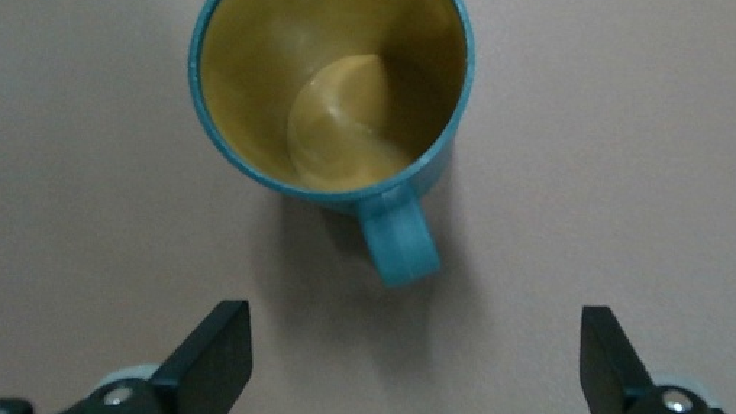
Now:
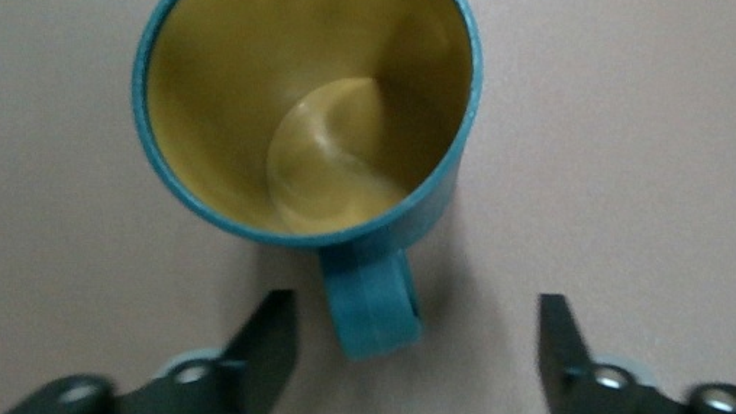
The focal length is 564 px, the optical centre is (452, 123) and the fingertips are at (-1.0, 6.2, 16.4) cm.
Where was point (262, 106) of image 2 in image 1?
[285, 80]
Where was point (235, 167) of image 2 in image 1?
[262, 132]
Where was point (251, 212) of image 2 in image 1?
[278, 170]
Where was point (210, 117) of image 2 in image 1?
[244, 90]
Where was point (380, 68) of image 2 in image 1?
[383, 46]
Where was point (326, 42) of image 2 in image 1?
[339, 25]
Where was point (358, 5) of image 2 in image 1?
out of view
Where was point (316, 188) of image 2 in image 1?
[331, 153]
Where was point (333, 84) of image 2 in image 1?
[344, 60]
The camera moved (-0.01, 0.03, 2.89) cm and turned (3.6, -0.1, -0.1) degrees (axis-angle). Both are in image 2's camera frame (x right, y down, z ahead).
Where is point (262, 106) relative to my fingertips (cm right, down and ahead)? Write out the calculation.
In image 1: (285, 80)
Lens distortion: small
Corrected for the turn = (285, 80) rotated by (-3.6, 0.1, 0.1) degrees = (287, 115)
Parallax in x = 287 − 262 = 25 px
Pixels from centre = 287 − 452 = -165 px
Depth = (focal length × move right − pixels from centre × move ahead) ÷ parallax = (564 × (-0.01) − (-165) × 2.89) ÷ 25 = (-5.64 − (-476.85)) ÷ 25 = 471.21 ÷ 25 = 18.8 cm
Right of the camera = (x − centre x) × depth ÷ focal length = (262 − 452) × 18.8 ÷ 564 = -6.3 cm
Down from the camera = (y − centre y) × depth ÷ focal length = (106 − 123) × 18.8 ÷ 564 = -0.6 cm
Offset = (right, down, depth) − fingertips = (-6.3, -0.6, 18.8) − (-1.0, 6.2, 16.4) = (-5.3, -6.8, 2.4) cm
Is that point where the fingertips would close? no
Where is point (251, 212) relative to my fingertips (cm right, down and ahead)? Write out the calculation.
In image 1: (278, 170)
Lens distortion: small
Corrected for the turn = (278, 170) rotated by (-3.6, 0.1, 0.1) degrees = (278, 206)
Parallax in x = 278 − 251 = 27 px
Pixels from centre = 278 − 452 = -174 px
Depth = (focal length × move right − pixels from centre × move ahead) ÷ parallax = (564 × (-0.01) − (-174) × 2.89) ÷ 27 = (-5.64 − (-502.86)) ÷ 27 = 497.22 ÷ 27 = 18.4 cm
Right of the camera = (x − centre x) × depth ÷ focal length = (251 − 452) × 18.4 ÷ 564 = -6.6 cm
Down from the camera = (y − centre y) × depth ÷ focal length = (212 − 123) × 18.4 ÷ 564 = 2.9 cm
Offset = (right, down, depth) − fingertips = (-6.6, 2.9, 18.4) − (-1.0, 6.2, 16.4) = (-5.6, -3.3, 2.0) cm
Is that point where the fingertips would close? no
